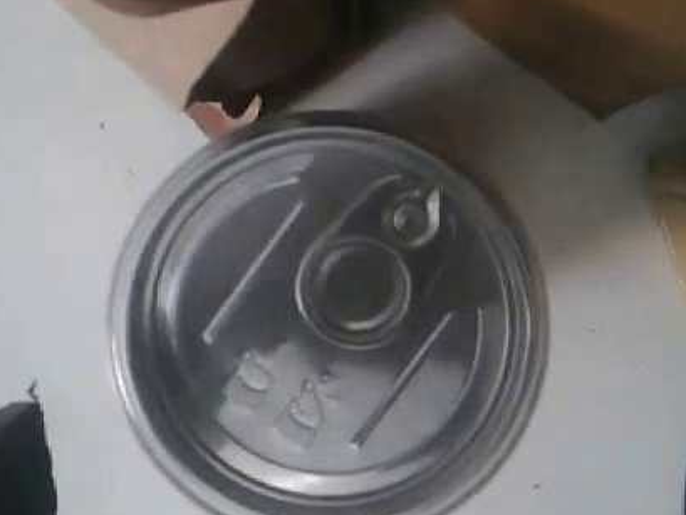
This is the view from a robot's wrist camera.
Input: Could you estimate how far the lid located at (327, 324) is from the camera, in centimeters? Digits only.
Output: 14.9
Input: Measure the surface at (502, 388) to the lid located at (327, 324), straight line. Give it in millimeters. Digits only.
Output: 33
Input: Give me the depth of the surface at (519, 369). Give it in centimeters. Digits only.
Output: 14.7
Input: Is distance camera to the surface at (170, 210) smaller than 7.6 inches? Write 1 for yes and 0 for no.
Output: 1
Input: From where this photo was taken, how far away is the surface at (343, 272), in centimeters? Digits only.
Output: 14.7
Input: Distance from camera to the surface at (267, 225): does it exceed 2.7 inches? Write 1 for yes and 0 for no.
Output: 1
